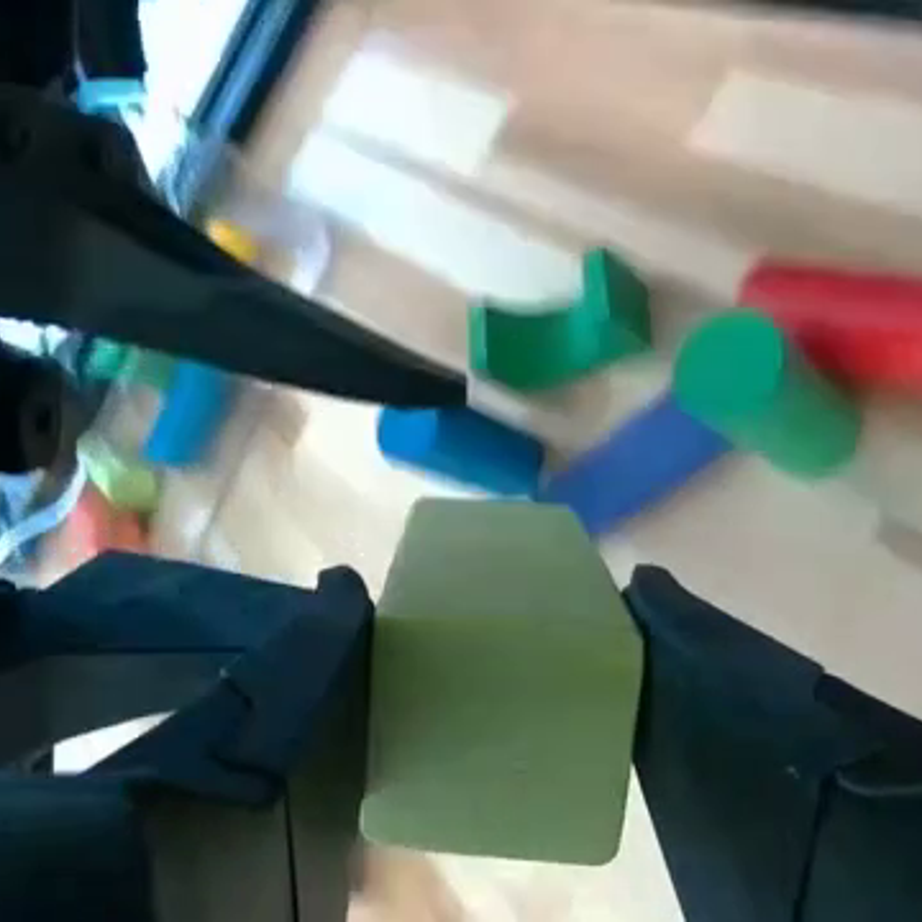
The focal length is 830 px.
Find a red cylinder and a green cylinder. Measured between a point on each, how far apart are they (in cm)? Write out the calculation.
Red cylinder: pixel (892, 331), depth ≈ 21.1 cm
Green cylinder: pixel (749, 385), depth ≈ 20.0 cm
Gap in the image plane ≈ 4.4 cm
Depth gap = 21.1 - 20.0 = 1.1 cm
Distance = sqrt(gap in the image plane^2 + depth gap^2) = sqrt(4.4^2 + 1.1^2) = 4.5 cm
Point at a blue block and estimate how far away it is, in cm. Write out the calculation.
Pixel: (452, 444)
Edges: (450, 477), (472, 411)
Size in the image = sqrt((472 - 450)^2 + (477 - 411)^2) = 70 px
Real size ≈ 2.4 cm
Distance from the camera = focal length * real size / size in the image = 830 * 2.4 / 70 = 28.5 cm
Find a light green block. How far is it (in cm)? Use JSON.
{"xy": [510, 649], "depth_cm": 8.8}
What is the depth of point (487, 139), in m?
0.383
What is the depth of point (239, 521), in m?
0.443
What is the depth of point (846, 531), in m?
0.231
